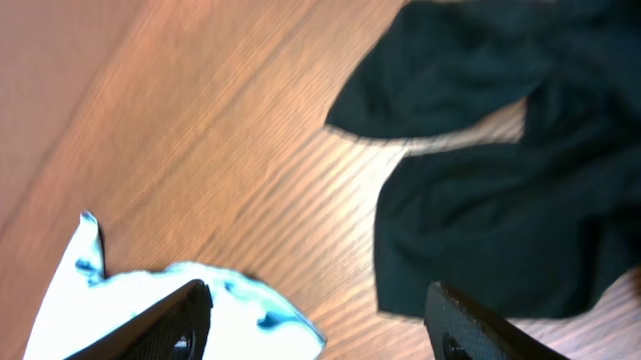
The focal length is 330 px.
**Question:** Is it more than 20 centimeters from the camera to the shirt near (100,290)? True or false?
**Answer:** True

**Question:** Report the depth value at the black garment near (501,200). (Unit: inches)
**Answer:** 7.7 inches

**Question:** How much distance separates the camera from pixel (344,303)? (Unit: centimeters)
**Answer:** 26.9 centimeters

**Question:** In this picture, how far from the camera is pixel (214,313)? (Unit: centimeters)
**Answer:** 32.8 centimeters

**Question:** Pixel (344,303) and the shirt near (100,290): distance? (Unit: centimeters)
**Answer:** 31.1 centimeters

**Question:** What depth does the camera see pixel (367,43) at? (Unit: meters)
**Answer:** 0.252 meters

